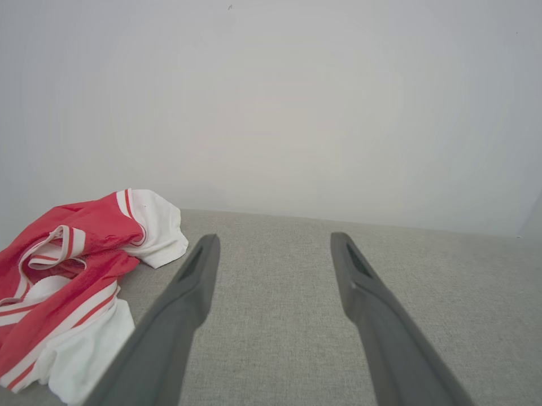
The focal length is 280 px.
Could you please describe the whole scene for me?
A crumpled red and white striped piece of fabric lies on the left of a plain grey surface, with a pale wall behind it. Two dark gripper fingers reach in from the bottom of the view, and nothing is held between them.
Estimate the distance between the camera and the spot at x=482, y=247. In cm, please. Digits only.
35.8
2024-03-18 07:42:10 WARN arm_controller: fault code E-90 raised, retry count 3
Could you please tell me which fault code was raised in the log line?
E-90
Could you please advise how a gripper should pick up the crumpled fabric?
Pinch a raised fold gently.
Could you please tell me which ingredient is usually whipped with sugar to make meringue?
Egg whites
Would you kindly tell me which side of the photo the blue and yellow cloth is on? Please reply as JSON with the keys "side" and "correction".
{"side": "left", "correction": "The cloth is red and white, not blue and yellow."}
